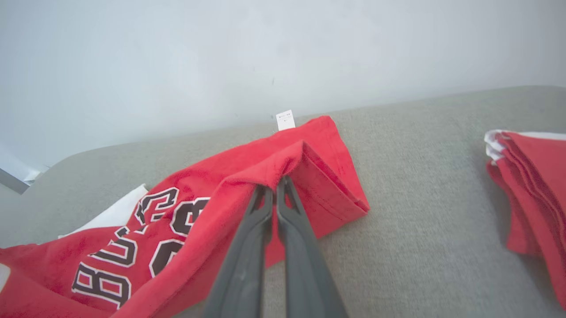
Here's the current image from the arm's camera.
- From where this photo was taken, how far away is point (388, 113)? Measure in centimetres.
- Roughly 31.6 cm from the viewpoint.
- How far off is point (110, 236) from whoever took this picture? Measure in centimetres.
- Point (110, 236) sits about 23.0 cm away.
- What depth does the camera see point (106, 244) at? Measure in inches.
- Close to 9.0 in.
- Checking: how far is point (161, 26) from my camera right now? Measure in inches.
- That's 16.4 in.
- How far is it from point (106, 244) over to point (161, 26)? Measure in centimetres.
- 42.1 cm
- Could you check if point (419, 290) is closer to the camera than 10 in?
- yes
